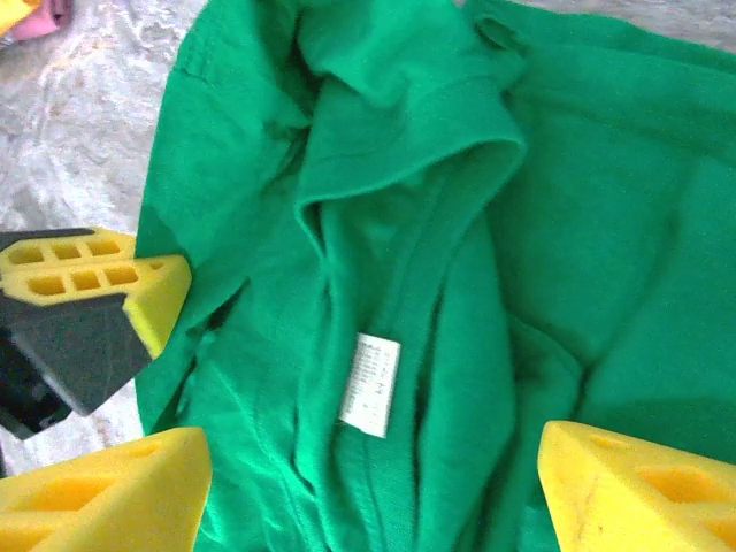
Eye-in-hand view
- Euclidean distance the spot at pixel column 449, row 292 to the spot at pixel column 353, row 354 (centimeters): 3.9
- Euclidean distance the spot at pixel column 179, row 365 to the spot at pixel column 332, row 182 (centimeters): 13.1
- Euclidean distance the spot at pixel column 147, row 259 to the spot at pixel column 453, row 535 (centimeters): 14.9
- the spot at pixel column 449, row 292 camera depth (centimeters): 13.9
